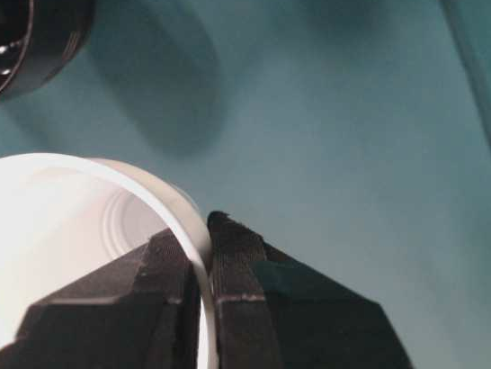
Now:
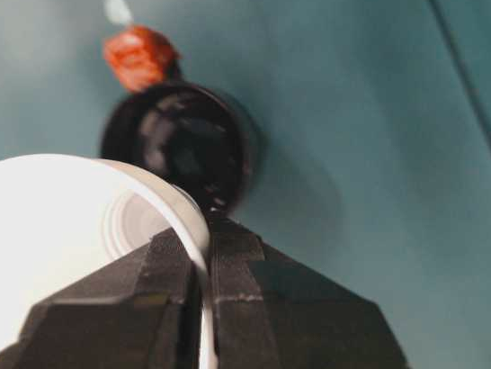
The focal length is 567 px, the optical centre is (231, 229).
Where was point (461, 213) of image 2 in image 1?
[384, 65]
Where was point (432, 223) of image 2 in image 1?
[344, 81]
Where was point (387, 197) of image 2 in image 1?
[282, 47]
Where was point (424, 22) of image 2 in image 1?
out of view
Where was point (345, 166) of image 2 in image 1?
[223, 4]
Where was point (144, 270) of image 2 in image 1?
on the gripper
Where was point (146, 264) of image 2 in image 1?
on the gripper
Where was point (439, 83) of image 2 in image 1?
out of view
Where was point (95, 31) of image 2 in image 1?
out of view
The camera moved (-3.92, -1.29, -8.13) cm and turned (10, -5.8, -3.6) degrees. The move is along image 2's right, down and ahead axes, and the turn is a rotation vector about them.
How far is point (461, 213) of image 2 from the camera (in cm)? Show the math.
In image 1: (384, 65)
Lens distortion: small
With the camera's turn undone = (384, 65) rotated by (-10, 5.8, 3.6) degrees = (448, 176)
Shift in y = 176 − 213 = -37 px
Pixels from centre = 176 − 229 = -53 px
Depth = (focal length × move down − pixels from centre × move ahead) / shift = (567 × (-1.29) − (-53) × (-8.13)) / (-37) = (-731.43 − 430.89) / (-37) = -1162.32 / (-37) = 31.4 cm
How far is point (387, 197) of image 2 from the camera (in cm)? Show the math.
In image 1: (282, 47)
Lens distortion: small
With the camera's turn undone = (282, 47) rotated by (-10, 5.8, 3.6) degrees = (346, 155)
Shift in y = 155 − 197 = -42 px
Pixels from centre = 155 − 229 = -74 px
Depth = (focal length × move down − pixels from centre × move ahead) / shift = (567 × (-1.29) − (-74) × (-8.13)) / (-42) = (-731.43 − 601.62) / (-42) = -1333.05 / (-42) = 31.7 cm
